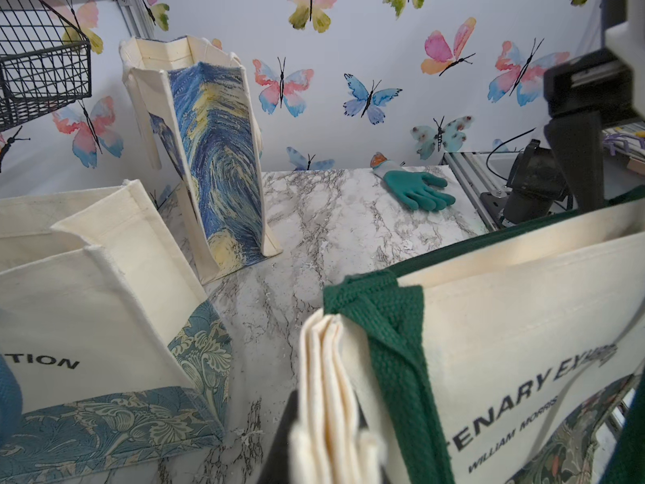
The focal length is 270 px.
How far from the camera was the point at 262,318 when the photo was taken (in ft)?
1.315

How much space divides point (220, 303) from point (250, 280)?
59 millimetres

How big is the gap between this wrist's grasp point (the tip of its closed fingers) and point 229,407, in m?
0.280

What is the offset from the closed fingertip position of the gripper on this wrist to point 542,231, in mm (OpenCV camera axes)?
(106, -57, 36)

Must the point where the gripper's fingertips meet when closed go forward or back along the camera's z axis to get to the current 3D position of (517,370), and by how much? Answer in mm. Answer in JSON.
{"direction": "forward", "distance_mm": 25}

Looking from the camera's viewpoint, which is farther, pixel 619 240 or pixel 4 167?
pixel 4 167

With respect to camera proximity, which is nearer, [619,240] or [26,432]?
[619,240]

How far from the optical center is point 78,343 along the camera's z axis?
0.186 meters

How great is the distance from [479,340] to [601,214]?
0.096m

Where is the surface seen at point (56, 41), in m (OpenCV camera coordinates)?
(-0.431, -0.303, 0.433)

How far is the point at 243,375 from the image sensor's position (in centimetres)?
34.1

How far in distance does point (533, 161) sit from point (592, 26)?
0.437 metres

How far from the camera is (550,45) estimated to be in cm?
61.2

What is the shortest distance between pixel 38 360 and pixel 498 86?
0.890 meters

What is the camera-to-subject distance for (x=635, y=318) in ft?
0.488

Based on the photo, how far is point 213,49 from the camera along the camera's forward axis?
18.27 inches

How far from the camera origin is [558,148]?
0.579 ft

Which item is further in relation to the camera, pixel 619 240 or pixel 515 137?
pixel 515 137

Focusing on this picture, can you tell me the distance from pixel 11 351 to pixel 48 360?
2.2cm

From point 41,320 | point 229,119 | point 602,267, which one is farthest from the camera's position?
point 229,119

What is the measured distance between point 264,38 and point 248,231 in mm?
431

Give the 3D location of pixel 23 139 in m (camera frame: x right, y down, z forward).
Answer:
(-0.447, -0.143, 0.396)

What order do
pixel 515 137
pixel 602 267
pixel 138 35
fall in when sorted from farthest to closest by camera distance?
pixel 515 137
pixel 138 35
pixel 602 267

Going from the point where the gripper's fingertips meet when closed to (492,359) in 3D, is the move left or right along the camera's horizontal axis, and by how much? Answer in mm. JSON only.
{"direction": "right", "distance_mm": 71}

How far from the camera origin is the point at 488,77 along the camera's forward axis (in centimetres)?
65.1

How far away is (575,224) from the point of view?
13.7 centimetres

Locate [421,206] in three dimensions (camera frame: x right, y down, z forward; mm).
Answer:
(207, -69, 576)
